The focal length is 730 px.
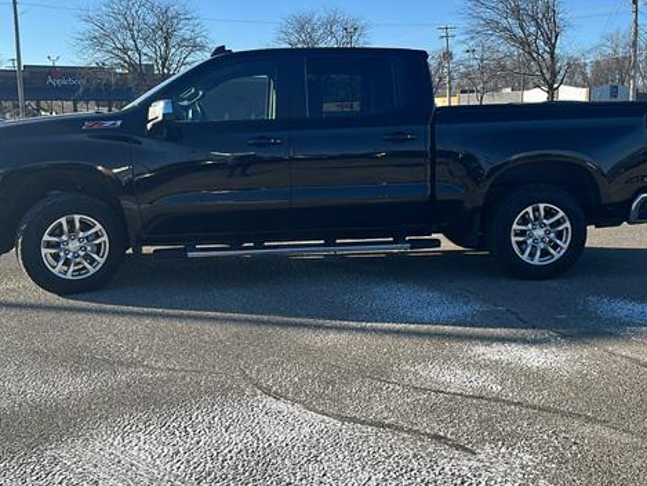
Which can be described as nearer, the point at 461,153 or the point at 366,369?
the point at 366,369

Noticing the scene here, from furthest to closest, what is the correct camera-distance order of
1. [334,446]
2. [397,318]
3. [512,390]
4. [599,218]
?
[599,218] → [397,318] → [512,390] → [334,446]

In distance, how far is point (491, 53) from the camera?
3947 cm

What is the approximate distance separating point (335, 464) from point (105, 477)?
986 mm

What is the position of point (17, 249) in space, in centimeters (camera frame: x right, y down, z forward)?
(-252, 5, 600)

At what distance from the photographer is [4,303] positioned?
5922 millimetres

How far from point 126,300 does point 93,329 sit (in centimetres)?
77

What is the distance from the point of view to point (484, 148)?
6180mm

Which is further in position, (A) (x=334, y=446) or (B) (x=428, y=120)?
(B) (x=428, y=120)

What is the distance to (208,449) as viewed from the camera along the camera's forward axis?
3.34 m

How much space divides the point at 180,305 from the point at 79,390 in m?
1.76

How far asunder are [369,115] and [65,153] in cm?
251

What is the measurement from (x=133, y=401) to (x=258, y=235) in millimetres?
2543

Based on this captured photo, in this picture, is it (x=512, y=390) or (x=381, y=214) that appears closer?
(x=512, y=390)

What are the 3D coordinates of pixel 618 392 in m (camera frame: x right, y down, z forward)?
(1.59, 0.81, 3.88)

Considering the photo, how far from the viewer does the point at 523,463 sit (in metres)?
3.15

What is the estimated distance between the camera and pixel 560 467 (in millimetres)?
3115

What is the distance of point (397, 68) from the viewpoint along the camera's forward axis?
6277 millimetres

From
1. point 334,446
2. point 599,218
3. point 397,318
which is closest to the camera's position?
point 334,446

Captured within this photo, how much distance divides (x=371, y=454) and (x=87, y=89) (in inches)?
2084

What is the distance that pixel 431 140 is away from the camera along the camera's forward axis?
6131 millimetres

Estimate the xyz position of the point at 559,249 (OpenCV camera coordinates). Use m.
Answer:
(2.09, 0.05, 6.39)

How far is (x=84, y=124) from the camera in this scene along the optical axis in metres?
5.94
